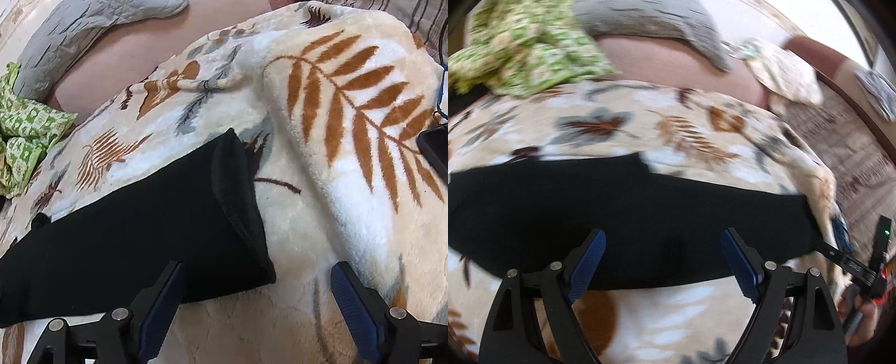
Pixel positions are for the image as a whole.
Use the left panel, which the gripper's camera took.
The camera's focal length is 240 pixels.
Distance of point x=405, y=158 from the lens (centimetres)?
11.8
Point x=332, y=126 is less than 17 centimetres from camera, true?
yes
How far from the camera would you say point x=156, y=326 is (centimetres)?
7.6
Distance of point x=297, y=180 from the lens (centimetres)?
15.7
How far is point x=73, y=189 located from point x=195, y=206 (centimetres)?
27.9
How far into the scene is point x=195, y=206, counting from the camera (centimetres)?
16.1
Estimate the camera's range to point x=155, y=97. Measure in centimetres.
38.8
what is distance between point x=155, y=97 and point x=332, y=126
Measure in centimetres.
33.5
